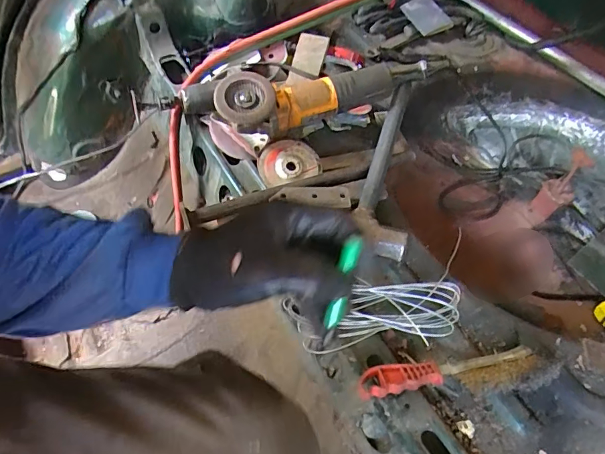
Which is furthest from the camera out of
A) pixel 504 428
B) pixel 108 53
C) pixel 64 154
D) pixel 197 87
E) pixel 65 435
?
pixel 64 154

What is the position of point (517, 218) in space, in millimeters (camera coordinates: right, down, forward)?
(399, -16, 835)

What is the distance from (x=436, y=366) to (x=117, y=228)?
1.249 feet

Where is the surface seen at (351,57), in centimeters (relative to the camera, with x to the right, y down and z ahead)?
(9.1, -31.1, 82.9)

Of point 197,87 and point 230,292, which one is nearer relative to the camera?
point 230,292

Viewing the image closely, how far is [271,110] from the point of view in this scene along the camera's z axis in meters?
0.641

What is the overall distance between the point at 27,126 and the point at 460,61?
90.4 cm

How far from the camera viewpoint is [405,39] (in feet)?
3.085

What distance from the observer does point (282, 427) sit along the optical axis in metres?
0.309

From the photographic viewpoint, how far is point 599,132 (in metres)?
0.972

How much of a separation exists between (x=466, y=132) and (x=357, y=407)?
71.4 cm

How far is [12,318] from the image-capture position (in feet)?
1.081

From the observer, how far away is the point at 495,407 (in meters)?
0.513

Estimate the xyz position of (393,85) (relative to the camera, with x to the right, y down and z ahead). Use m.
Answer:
(0.152, -0.236, 0.750)

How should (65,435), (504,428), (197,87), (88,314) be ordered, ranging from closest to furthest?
(65,435), (88,314), (504,428), (197,87)

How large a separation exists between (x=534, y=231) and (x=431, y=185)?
202mm

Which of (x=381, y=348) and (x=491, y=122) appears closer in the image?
(x=381, y=348)

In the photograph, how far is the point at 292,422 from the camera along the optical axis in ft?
1.050

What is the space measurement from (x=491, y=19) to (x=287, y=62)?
504 mm

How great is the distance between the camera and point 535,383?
50.0cm

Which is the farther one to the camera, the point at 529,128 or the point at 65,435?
the point at 529,128

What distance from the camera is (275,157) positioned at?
695 millimetres

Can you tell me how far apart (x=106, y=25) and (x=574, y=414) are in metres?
0.962
